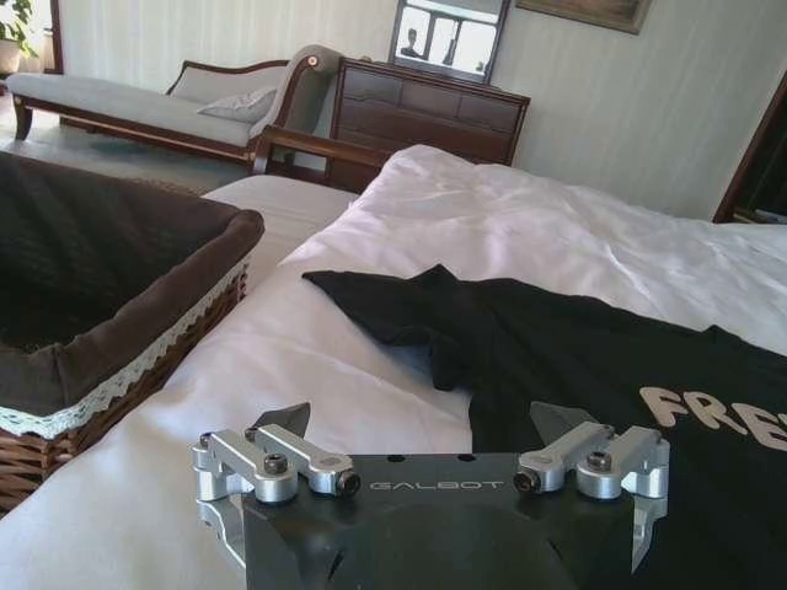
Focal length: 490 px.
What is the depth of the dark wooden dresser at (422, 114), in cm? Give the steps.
Actual span ≈ 106.2 cm
Opposite edges: (335, 97), (517, 133)
Apparent span = √((517 - 335)² + (133 - 97)²) = 186 px
Distance = focal length · actual span / apparent span = 490 · 106.2 / 186 = 279.8 cm
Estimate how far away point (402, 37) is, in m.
2.986
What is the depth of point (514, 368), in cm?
37.5
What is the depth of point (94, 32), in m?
3.112
